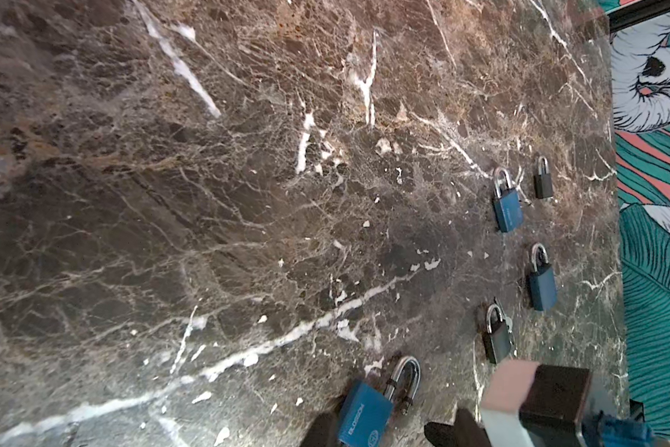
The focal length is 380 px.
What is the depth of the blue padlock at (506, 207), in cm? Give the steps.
Real size ≈ 6.5 cm
Endpoints: (497, 168), (512, 229)
Size in pixels = sqrt((512 - 497)^2 + (229 - 168)^2) = 63 px
Depth = focal length * real size / size in pixels = 380 * 6.5 / 63 = 39.2 cm
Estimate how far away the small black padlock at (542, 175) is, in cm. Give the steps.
Real size ≈ 5.4 cm
Endpoints: (542, 156), (544, 198)
Size in pixels = sqrt((544 - 542)^2 + (198 - 156)^2) = 42 px
Depth = focal length * real size / size in pixels = 380 * 5.4 / 42 = 48.9 cm
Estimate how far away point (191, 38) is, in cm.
20.0
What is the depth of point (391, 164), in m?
0.297
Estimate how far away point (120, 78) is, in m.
0.176
